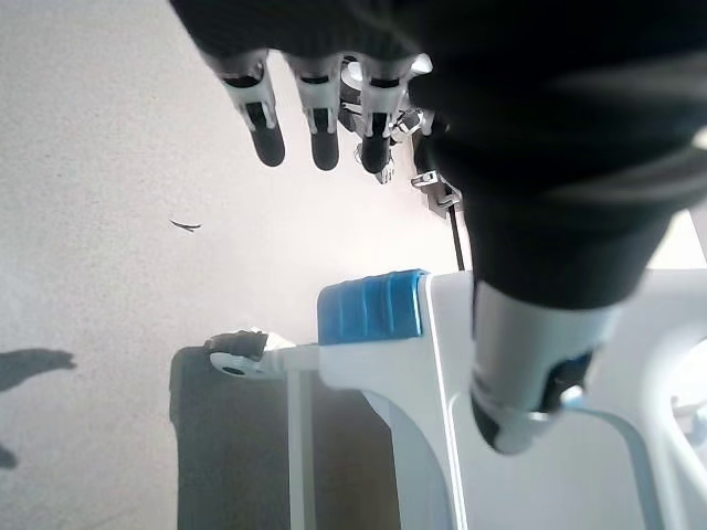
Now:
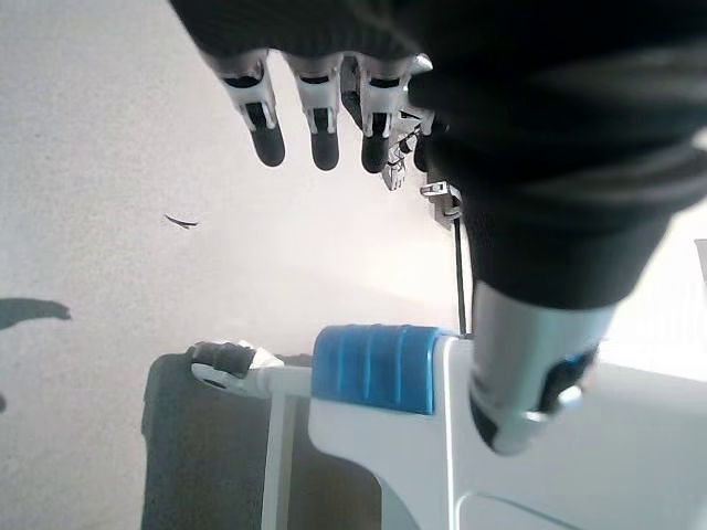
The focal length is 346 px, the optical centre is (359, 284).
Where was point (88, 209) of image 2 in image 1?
[101, 218]
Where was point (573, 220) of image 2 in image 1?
on the gripper
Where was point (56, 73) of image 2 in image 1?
[59, 99]
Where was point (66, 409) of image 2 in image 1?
[99, 401]
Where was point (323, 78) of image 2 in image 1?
on the gripper
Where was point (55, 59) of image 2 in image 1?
[57, 86]
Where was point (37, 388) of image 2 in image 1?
[71, 383]
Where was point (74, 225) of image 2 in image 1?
[89, 234]
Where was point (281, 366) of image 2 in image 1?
[293, 347]
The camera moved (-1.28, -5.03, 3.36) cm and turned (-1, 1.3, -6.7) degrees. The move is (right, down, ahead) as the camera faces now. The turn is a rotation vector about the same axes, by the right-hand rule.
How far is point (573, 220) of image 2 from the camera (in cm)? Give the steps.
Match in image 1: it moves with the camera, so can't triangulate
Estimated depth ~ 6.1 cm
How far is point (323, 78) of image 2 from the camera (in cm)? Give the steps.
Match in image 1: it moves with the camera, so can't triangulate
Estimated depth ~ 13.9 cm
